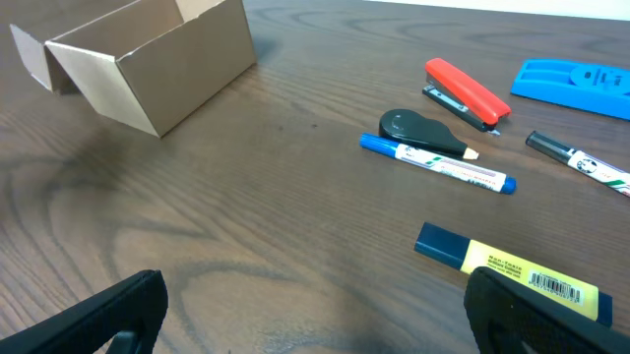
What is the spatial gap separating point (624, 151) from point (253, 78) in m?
0.413

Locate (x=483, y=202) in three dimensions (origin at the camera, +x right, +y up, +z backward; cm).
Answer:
(14.2, -2.2, -26.4)

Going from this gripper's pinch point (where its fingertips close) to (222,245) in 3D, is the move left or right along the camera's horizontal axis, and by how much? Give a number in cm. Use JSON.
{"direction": "left", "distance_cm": 7.4}

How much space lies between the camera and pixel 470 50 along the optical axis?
1.415 ft

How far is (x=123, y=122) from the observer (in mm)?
410

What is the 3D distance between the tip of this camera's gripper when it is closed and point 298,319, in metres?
0.139

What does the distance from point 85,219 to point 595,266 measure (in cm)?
42.1

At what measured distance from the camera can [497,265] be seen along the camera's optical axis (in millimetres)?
211

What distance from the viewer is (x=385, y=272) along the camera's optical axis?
0.764 feet

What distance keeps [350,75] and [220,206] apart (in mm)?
246

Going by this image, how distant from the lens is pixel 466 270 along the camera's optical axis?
0.216m

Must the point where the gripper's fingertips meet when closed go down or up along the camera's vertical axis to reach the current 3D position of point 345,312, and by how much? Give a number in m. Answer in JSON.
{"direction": "down", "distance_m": 0.058}

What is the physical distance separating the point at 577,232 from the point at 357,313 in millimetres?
176

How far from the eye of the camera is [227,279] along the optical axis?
0.800 ft

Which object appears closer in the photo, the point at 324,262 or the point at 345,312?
the point at 345,312

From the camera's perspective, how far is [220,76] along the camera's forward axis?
0.423m

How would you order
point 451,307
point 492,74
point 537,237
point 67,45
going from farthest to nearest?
1. point 492,74
2. point 67,45
3. point 537,237
4. point 451,307

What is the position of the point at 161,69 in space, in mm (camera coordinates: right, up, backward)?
(-161, 114, -341)

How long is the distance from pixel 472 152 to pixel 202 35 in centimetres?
32.1

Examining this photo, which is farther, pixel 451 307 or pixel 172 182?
pixel 172 182

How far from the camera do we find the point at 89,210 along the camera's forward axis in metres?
0.310

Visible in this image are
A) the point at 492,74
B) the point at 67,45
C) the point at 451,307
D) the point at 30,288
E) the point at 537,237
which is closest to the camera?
the point at 451,307

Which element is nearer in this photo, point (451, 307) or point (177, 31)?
point (451, 307)

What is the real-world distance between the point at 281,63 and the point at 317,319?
14.44 inches

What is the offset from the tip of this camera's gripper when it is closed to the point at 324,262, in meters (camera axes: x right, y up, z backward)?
(0.010, -0.031, -0.150)

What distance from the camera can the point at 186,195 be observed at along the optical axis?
309 millimetres

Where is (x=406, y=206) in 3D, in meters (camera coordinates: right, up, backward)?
(0.079, -0.027, -0.270)
